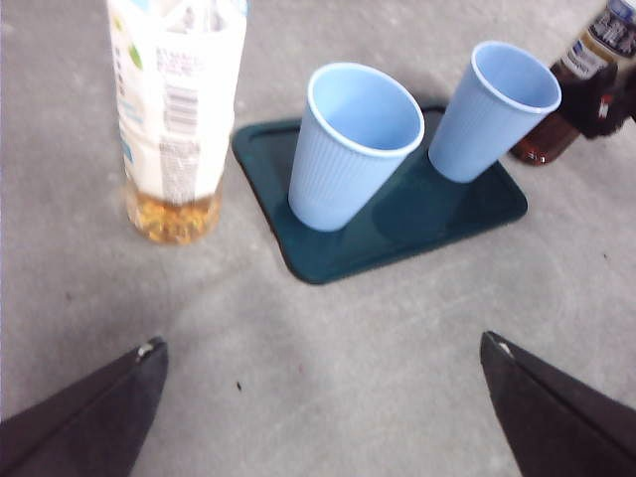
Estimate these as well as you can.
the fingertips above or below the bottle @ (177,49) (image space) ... Below.
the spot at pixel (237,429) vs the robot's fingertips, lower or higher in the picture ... Lower.
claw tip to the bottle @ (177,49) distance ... 5.9 inches.
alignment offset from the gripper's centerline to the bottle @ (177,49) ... Left: 2.6 inches and up: 3.1 inches.
